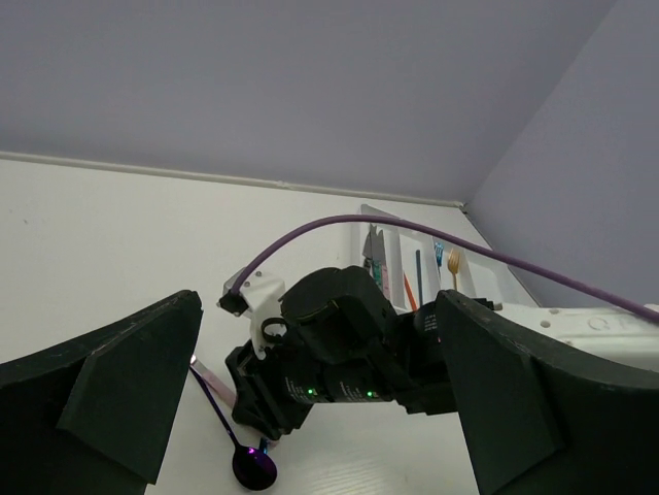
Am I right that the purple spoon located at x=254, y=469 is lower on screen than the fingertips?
yes
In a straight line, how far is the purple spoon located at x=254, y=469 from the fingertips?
33.6 cm
